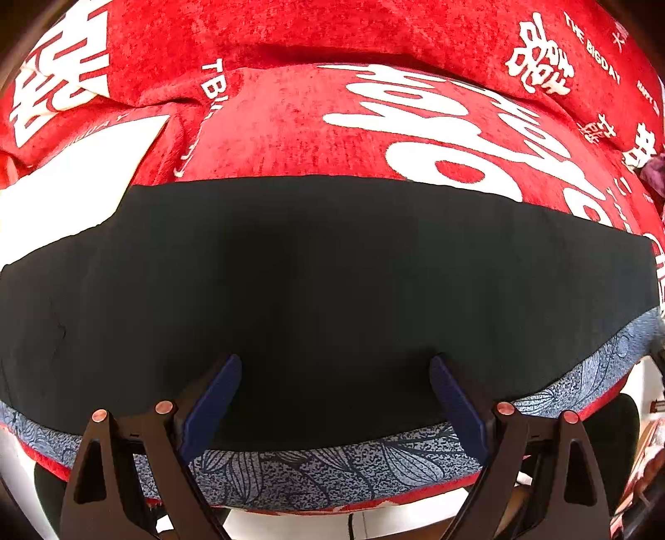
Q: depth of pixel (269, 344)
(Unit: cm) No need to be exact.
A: Maybe 11 cm.
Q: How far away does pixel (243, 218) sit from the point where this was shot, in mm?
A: It's 129 mm away.
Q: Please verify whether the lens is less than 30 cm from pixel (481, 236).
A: yes
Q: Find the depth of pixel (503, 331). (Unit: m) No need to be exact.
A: 0.11 m or so.
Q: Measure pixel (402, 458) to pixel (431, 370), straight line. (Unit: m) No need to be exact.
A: ~0.04 m
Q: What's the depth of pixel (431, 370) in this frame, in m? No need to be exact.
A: About 0.10 m.
